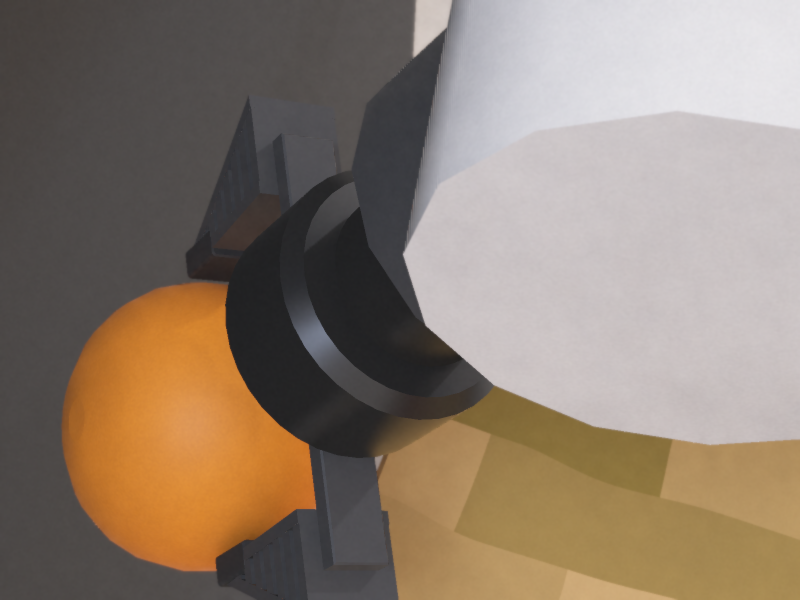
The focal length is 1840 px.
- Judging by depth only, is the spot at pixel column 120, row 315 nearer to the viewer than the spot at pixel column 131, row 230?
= yes
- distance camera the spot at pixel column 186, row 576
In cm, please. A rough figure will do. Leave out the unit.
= 98
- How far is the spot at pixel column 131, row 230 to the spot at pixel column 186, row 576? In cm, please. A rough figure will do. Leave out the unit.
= 32
